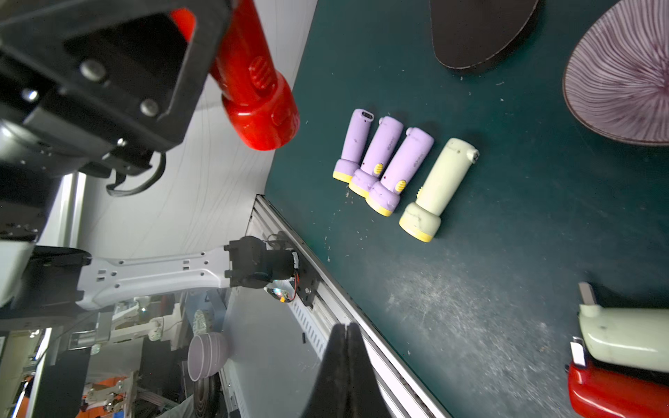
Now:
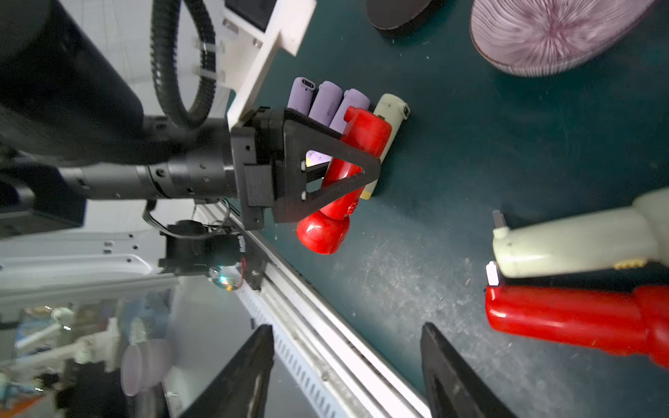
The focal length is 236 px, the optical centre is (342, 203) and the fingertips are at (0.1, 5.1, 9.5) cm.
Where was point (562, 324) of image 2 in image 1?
out of view
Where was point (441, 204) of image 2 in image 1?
[513, 259]
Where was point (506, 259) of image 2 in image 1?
[597, 342]
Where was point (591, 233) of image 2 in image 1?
out of view
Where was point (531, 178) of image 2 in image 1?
[628, 250]
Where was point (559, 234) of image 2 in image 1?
[666, 328]
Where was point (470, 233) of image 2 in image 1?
[548, 297]
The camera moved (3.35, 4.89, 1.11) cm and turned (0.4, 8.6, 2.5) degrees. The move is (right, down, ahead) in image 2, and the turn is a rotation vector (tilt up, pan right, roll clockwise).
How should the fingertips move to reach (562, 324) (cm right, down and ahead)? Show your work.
In image 1: out of view, so can't triangulate
Estimated depth ~ 16.6 cm
Right of the camera ~ 15.5 cm
Down from the camera ~ 8.0 cm
Offset = (right, down, depth) - fingertips = (15.5, 8.0, 16.6) - (0.1, 5.1, 9.5) = (15.4, 2.9, 7.1) cm
Between the fingers? no
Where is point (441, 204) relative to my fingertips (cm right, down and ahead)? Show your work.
In image 1: (513, 259)
Lens distortion: small, but non-square pixels can throw off triangulation
Estimated depth ~ 26.1 cm
Right of the camera = (x - centre x) * depth / focal length = (441 - 342) * 26.1 / 236 = 10.9 cm
Down from the camera = (y - centre y) * depth / focal length = (204 - 203) * 26.1 / 236 = 0.1 cm
Offset = (right, down, depth) - fingertips = (10.9, 0.1, 26.1) - (0.1, 5.1, 9.5) = (10.8, -5.0, 16.6) cm
Between the fingers? no
